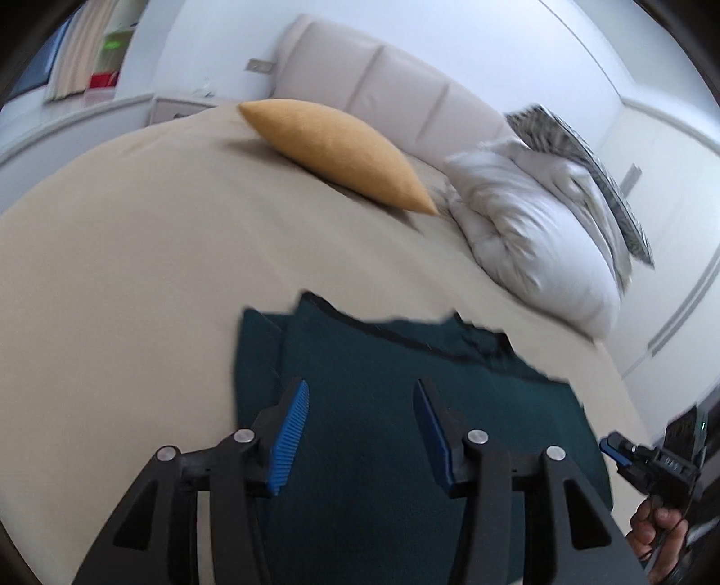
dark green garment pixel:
(x=383, y=405)
